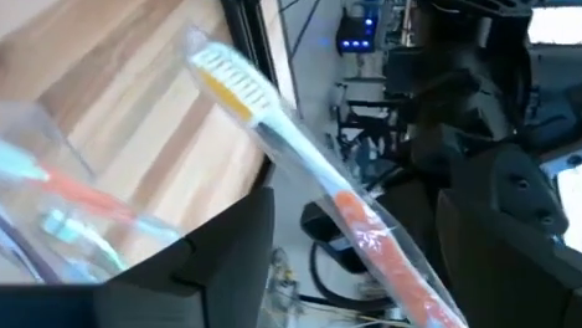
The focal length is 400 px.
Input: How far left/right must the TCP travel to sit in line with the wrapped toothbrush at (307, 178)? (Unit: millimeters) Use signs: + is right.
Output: -14
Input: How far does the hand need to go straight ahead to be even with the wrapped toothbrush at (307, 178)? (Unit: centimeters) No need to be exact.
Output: 2
